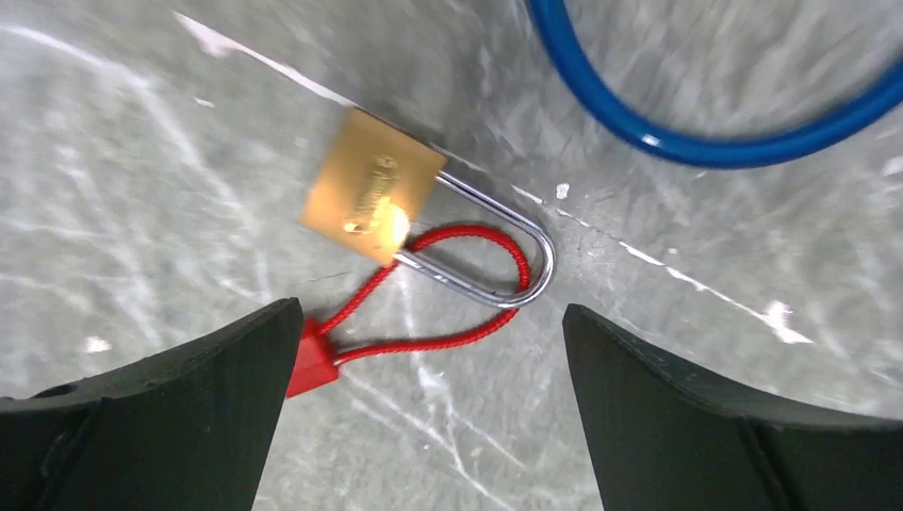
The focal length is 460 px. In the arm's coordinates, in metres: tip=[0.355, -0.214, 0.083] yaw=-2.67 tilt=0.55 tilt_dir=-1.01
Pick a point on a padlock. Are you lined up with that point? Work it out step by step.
Padlock: at (380, 170)
Where the gripper would land: (446, 243)
Error right in the image ≈ -0.026 m
Error up in the image ≈ 0.037 m
Image right, in the arm's axes = (cos(yaw), sin(yaw)) = (cos(-2.67), sin(-2.67)) = (-0.891, -0.454)
Image up, in the arm's axes = (-sin(yaw), cos(yaw)) = (0.454, -0.891)
Move = error right × image right + error up × image up = -0.026 × (-0.891, -0.454) + 0.037 × (0.454, -0.891) = (0.040, -0.021) m
Goal = tip + move = (0.355, -0.214) + (0.040, -0.021) = (0.395, -0.235) m
Distance to move = √(0.040² + (-0.021)²) = 0.045 m
Lined up (within 0.02 m)? 0.045 ≥ 0.02, so no
